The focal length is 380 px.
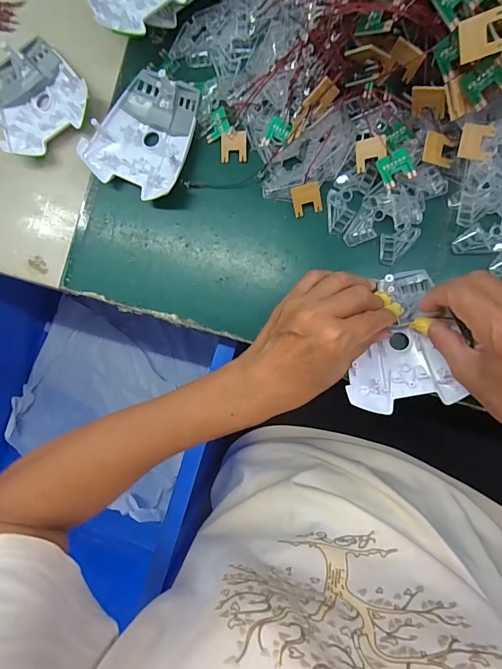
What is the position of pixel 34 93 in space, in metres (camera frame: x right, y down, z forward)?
(-0.221, -0.246, 0.385)

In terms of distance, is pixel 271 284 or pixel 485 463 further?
pixel 485 463

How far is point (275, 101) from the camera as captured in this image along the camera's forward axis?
0.329m

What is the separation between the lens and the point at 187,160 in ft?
1.190

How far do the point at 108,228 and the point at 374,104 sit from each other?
0.268 metres

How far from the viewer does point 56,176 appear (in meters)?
0.389

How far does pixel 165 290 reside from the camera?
365 millimetres

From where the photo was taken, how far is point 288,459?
0.420 metres

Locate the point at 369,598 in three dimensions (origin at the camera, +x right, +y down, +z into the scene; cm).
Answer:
(8.5, 18.9, 27.0)

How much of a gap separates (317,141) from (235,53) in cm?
12.7

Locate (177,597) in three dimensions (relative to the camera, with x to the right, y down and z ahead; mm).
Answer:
(-59, 212, 303)

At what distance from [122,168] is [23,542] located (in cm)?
32.0

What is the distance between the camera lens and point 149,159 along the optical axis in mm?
365

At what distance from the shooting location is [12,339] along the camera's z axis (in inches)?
29.21

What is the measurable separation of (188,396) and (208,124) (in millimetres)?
255

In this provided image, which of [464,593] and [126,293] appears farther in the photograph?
[126,293]

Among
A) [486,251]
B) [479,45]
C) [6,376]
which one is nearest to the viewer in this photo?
[479,45]

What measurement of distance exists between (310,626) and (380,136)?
35.6cm

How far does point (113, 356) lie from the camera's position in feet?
2.528

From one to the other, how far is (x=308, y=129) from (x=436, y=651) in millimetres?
371

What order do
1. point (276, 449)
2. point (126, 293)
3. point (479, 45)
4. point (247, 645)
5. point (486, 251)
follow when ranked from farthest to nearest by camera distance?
point (276, 449), point (126, 293), point (486, 251), point (479, 45), point (247, 645)

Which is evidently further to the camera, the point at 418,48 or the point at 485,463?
the point at 485,463

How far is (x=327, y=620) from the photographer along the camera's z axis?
238 mm
